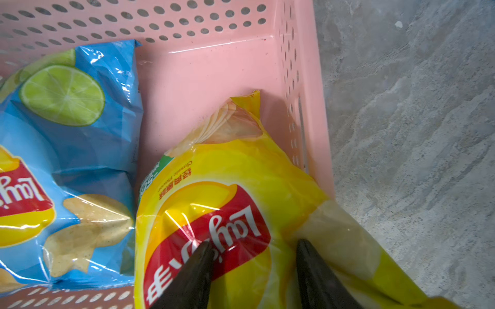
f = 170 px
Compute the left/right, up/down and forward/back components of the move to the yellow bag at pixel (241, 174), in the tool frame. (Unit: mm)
left by 6 millimeters; up by 41 millimeters; forward by 10 millimeters
